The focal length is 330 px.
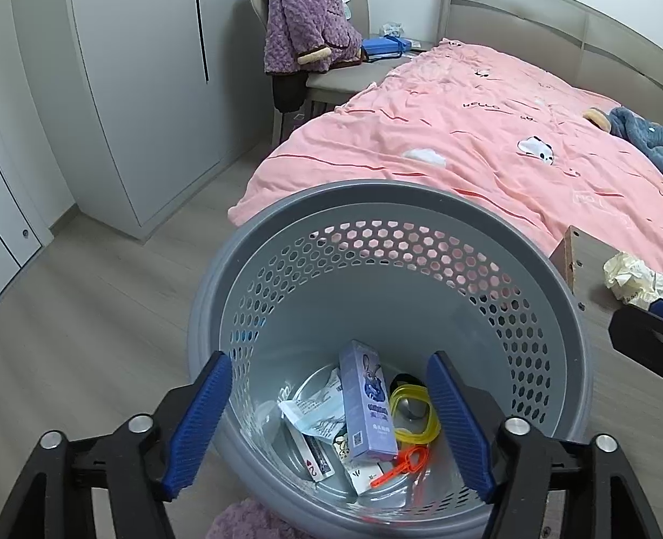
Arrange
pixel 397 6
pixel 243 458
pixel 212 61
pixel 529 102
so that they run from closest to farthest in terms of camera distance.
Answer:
pixel 243 458
pixel 529 102
pixel 212 61
pixel 397 6

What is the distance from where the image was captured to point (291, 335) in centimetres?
33.1

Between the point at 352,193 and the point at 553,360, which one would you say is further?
the point at 352,193

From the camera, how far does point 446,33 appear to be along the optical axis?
5.379ft

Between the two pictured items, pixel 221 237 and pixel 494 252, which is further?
pixel 221 237

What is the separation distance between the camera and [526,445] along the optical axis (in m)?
0.063

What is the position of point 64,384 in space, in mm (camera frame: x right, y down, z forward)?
(-853, 359, 758)

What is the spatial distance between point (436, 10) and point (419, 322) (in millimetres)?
2326

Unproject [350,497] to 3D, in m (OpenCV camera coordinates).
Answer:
(0.023, 0.259, 0.314)

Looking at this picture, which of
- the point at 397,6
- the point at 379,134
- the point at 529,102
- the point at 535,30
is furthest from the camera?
the point at 397,6

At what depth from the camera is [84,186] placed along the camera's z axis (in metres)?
1.109

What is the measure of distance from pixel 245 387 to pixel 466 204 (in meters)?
0.228

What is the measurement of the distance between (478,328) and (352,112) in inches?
22.05

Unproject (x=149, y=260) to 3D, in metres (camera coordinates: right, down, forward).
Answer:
(-0.679, -0.039, 1.111)

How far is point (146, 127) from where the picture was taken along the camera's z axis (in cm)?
97.1

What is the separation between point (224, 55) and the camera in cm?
114.5

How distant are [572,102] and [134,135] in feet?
5.740

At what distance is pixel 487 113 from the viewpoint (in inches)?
27.38

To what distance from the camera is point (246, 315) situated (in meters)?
0.238

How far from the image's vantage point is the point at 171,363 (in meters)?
0.855

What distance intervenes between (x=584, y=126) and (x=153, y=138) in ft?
4.938

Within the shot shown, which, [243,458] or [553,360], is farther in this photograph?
[553,360]

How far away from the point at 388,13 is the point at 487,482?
2.628m
